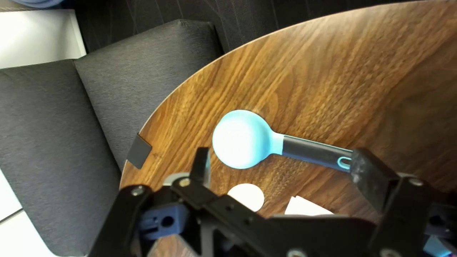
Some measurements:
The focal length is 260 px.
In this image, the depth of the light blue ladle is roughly 252 millimeters.
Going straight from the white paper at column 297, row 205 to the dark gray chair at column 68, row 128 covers 1294 millimeters.
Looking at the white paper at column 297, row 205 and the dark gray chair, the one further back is the dark gray chair.
